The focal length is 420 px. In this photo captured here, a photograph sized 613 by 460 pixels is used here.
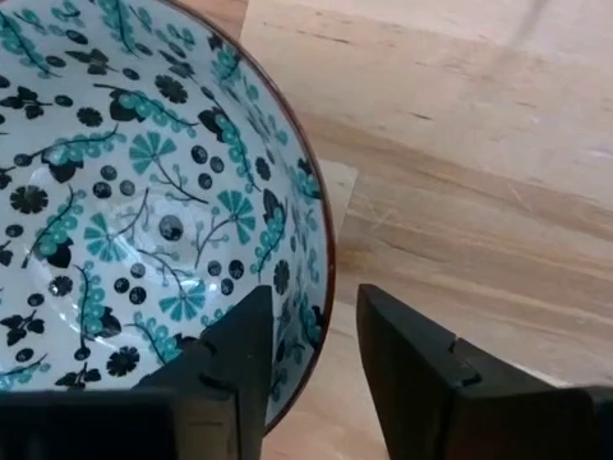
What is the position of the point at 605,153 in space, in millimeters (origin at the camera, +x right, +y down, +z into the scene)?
(84, -21, 121)

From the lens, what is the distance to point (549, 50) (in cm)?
12.0

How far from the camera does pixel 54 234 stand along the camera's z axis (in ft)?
0.433

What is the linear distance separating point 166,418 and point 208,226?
0.337 feet

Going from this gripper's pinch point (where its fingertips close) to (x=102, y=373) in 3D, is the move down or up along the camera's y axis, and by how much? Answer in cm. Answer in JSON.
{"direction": "down", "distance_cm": 2.7}

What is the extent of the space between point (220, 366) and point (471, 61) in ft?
0.366

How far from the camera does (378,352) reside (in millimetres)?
88

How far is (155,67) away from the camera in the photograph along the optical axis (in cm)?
10.8

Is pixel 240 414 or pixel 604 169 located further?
pixel 604 169

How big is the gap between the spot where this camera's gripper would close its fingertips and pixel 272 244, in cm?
2.3

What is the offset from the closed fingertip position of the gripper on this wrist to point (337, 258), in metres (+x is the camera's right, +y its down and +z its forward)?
(0.007, -0.009, 0.032)

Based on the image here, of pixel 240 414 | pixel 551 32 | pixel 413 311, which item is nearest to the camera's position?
pixel 240 414

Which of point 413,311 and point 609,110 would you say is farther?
point 609,110

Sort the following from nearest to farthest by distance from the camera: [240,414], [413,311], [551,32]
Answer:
[240,414]
[413,311]
[551,32]

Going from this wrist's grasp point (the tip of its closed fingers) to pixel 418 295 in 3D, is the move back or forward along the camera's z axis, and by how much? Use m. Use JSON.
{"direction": "forward", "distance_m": 0.028}

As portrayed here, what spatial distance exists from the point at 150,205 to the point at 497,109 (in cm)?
11.2

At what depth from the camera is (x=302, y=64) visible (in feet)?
0.440

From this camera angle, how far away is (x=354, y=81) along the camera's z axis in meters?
0.132

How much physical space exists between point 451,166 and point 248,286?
7.3 cm

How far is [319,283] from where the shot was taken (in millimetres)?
88

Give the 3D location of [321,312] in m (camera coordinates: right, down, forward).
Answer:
(0.003, 0.018, 0.088)

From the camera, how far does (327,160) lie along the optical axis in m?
0.137

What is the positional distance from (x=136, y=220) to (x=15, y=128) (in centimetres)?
4.4

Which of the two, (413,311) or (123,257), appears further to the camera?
(123,257)

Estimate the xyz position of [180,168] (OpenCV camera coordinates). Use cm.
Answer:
(-4.1, -2.0, 13.0)

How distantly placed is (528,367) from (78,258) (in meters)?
0.150

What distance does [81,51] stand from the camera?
0.346 ft
